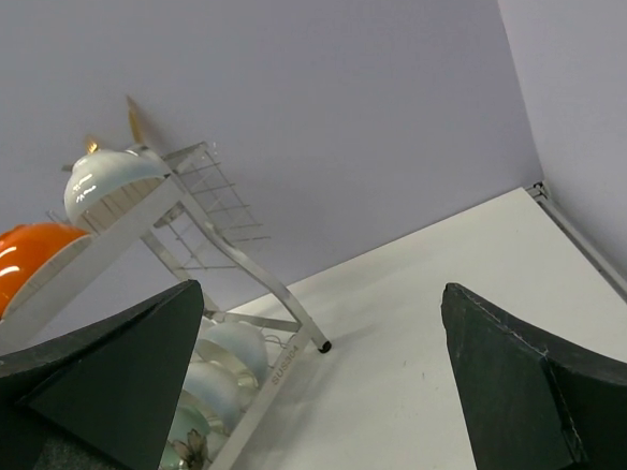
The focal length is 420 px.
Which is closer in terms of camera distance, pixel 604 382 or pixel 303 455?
pixel 604 382

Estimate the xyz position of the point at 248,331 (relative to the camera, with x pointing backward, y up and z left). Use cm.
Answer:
(-64.4, -14.5, 9.8)

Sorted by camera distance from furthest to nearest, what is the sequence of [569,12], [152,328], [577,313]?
[577,313] → [569,12] → [152,328]

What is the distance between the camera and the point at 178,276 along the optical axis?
0.797 metres

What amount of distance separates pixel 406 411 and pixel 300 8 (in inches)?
23.49

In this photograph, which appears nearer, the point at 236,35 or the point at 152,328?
the point at 152,328

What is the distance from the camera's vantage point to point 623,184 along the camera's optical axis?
1.553 feet

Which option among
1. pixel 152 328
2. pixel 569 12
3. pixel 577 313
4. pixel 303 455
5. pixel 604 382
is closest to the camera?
pixel 604 382

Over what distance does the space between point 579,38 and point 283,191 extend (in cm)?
51.1

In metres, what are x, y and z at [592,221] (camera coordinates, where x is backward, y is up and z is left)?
(-0.606, 0.020, -0.415)

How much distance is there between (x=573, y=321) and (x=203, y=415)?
50.8 centimetres

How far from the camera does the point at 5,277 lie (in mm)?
407

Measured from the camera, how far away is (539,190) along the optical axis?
763mm

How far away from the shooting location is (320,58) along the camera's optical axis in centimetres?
67.6

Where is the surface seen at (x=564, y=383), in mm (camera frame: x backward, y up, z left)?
(-67, -25, -42)

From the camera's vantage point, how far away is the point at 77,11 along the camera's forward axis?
65.2 cm

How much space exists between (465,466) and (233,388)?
12.67 inches

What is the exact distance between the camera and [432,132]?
733 millimetres

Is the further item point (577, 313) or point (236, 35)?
point (236, 35)

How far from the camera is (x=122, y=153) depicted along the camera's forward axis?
1.679 ft

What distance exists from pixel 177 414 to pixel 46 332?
2.025 feet

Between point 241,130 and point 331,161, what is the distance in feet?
0.546

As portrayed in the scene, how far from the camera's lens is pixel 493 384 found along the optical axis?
98 mm
